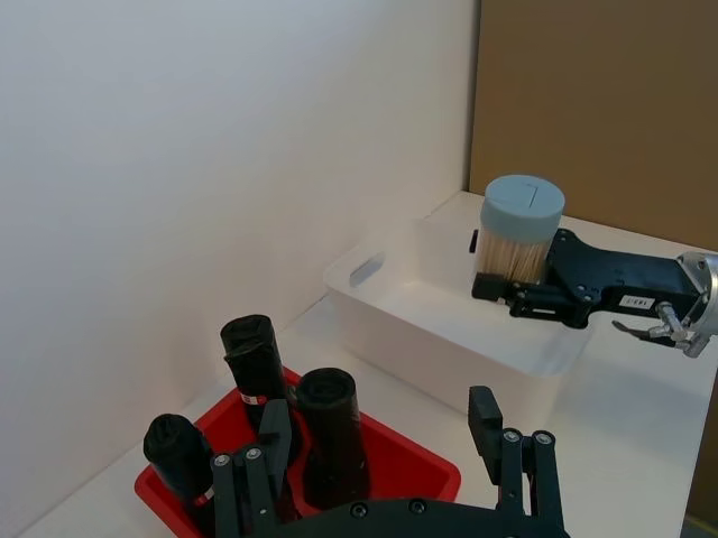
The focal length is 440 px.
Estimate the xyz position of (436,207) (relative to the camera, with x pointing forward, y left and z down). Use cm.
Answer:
(90.9, -15.5, -11.2)

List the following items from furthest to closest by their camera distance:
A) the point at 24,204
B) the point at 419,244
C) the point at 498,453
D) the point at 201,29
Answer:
the point at 419,244 → the point at 201,29 → the point at 24,204 → the point at 498,453

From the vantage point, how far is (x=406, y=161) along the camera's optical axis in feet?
2.535

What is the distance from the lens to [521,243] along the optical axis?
0.942ft

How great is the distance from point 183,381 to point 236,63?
37.6 centimetres

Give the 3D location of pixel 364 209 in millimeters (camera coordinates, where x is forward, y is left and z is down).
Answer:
(722, -4, -87)

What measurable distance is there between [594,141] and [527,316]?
59.5cm

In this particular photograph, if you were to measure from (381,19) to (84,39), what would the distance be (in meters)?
0.396

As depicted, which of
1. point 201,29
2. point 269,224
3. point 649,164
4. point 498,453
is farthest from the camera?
point 649,164

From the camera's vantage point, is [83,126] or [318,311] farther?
[318,311]

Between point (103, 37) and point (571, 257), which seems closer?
point (571, 257)

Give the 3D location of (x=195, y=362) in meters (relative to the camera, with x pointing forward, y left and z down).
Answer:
(0.548, 0.206, 0.125)

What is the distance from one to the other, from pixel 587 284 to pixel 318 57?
426mm

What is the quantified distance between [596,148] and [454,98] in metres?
0.266

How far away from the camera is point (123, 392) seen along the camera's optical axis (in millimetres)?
481

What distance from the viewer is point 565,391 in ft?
1.718

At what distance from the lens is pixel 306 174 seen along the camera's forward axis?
59.9cm

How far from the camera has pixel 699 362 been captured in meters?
0.545

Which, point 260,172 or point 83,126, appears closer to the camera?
point 83,126

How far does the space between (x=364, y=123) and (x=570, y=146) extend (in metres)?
0.390

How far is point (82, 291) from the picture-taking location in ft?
1.362

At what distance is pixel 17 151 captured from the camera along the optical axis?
0.345 metres

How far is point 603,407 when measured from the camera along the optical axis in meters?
0.503
